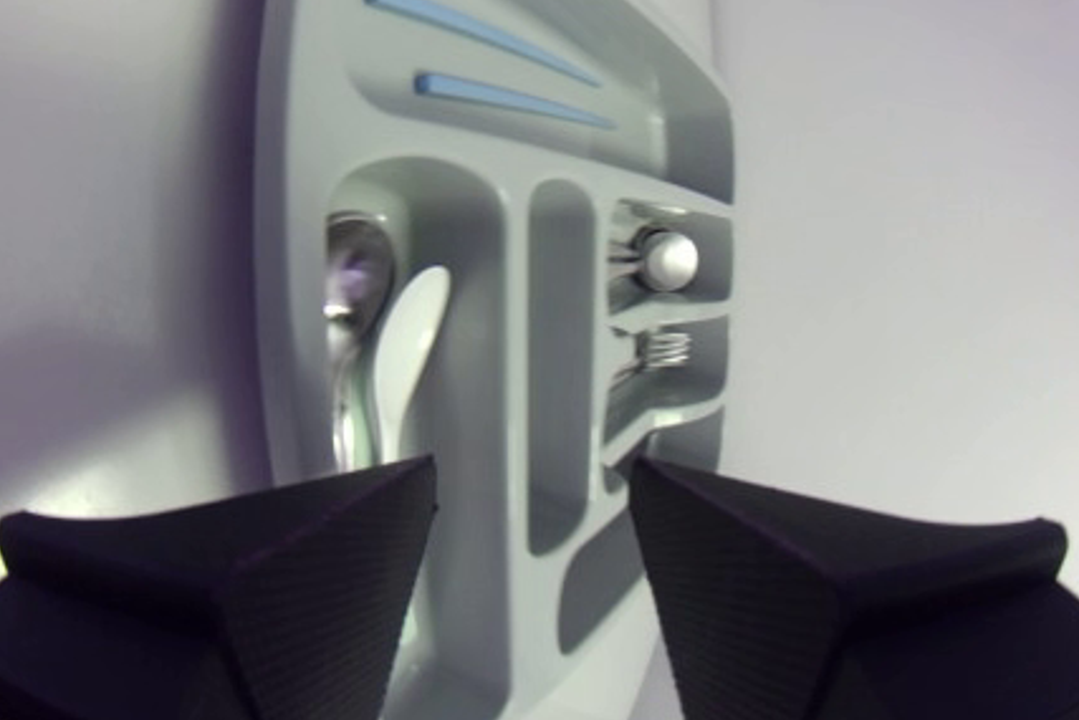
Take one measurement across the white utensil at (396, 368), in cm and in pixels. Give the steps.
True span ≈ 4.9 cm
Endpoints: (375, 436), (429, 267)
Apparent span = √((429 − 375)² + (436 − 267)²) = 177 px
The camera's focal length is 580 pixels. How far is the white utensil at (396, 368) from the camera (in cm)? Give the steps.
Distance = focal length × true span ÷ apparent span = 580 × 4.9 ÷ 177 = 16.1 cm
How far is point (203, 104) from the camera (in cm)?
10.8
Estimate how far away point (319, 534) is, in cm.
7.0
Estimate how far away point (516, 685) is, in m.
0.175
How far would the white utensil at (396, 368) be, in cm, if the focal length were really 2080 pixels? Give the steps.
Distance = focal length × true span ÷ apparent span = 2080 × 4.9 ÷ 177 = 57.6 cm
